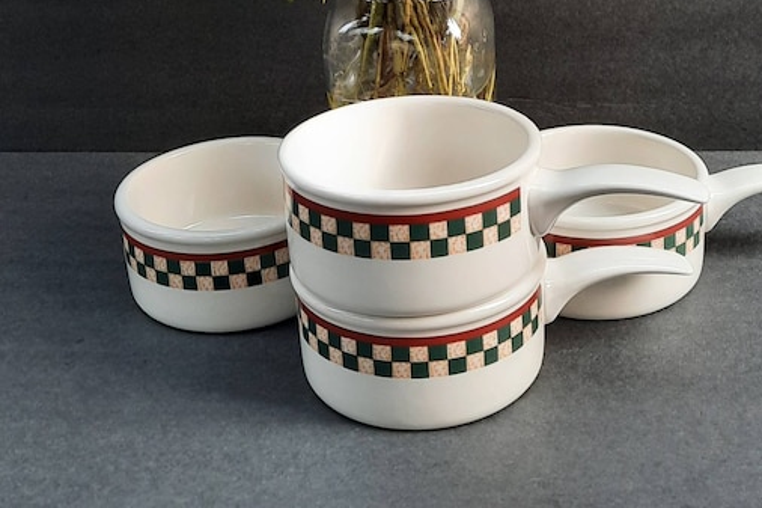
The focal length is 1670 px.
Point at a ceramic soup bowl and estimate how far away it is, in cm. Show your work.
Position in the image: (429, 202)
Edges: (288, 214), (694, 178)
Size in the image = √((694 − 288)² + (214 − 178)²) = 408 px
True size ≈ 18.7 cm
Depth = focal length × true size / size in the image = 1670 × 18.7 / 408 = 76.5 cm
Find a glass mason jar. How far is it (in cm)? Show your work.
Position in the image: (408, 26)
Edges: (327, 24), (493, 29)
Size in the image = √((493 − 327)² + (29 − 24)²) = 166 px
True size ≈ 8.7 cm
Depth = focal length × true size / size in the image = 1670 × 8.7 / 166 = 87.5 cm
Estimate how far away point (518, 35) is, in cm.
106.9
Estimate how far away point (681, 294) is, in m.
0.876
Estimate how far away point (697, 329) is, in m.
0.849
